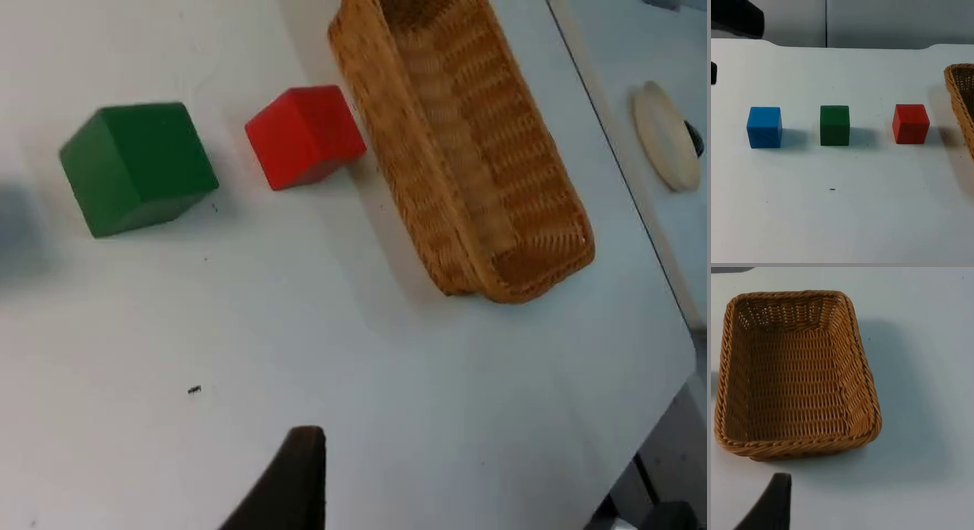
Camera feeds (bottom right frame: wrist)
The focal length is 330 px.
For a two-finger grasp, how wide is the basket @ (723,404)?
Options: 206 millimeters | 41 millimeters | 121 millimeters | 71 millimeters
206 millimeters
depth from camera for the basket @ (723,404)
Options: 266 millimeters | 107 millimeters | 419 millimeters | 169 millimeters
419 millimeters
